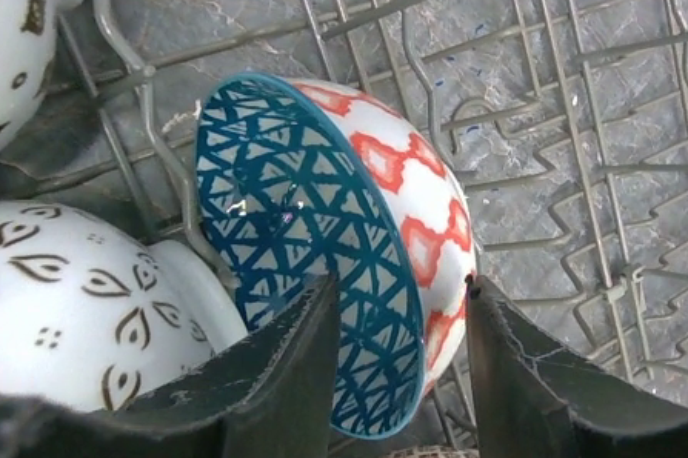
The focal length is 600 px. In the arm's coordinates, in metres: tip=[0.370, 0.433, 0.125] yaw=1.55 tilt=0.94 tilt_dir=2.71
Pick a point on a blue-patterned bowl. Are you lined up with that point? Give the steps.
Blue-patterned bowl: pixel (294, 209)
Going straight down, the gripper lands at: (401, 295)
Offset right in the image ≈ 0.005 m, after correcting for the viewing angle (in raw pixels, the point is left of the landing spot)
Offset up in the image ≈ 0.020 m
Image right, in the arm's axes = (cos(yaw), sin(yaw)) = (cos(1.55), sin(1.55)) = (0.021, 1.000)
Image up, in the arm's axes = (-sin(yaw), cos(yaw)) = (-1.000, 0.021)
Move = offset right × image right + offset up × image up = 0.005 × (0.021, 1.000) + 0.020 × (-1.000, 0.021) = (-0.020, 0.005) m
Target = tip + move = (0.370, 0.433) + (-0.020, 0.005) = (0.350, 0.438) m
Length of the move = √((-0.020)² + 0.005²) = 0.021 m
Lined up (within 0.02 m)? 0.021 ≥ 0.02, so no
